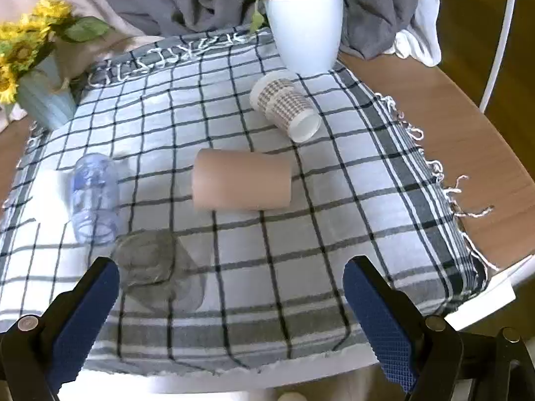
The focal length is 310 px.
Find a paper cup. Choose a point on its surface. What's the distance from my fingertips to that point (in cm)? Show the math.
Where the fingertips would meet: at (233, 259), depth ≈ 12.9 cm
Paper cup: at (274, 95), depth ≈ 40.7 cm
Forward = object depth − fingertip depth = 40.7 − 12.9 = 27.8 cm
Right of the fingertips ≈ 5.8 cm
Down from the fingertips ≈ -14.6 cm
Total distance = √(forward² + right² + down²) = √(27.8² + 5.8² + (-14.6)²) = 31.9 cm
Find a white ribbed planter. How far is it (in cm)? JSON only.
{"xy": [307, 25], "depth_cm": 43.8}
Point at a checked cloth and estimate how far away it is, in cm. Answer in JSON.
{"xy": [367, 193], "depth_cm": 34.2}
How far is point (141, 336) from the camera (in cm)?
28.5
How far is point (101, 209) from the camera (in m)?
0.347
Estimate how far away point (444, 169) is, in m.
0.340
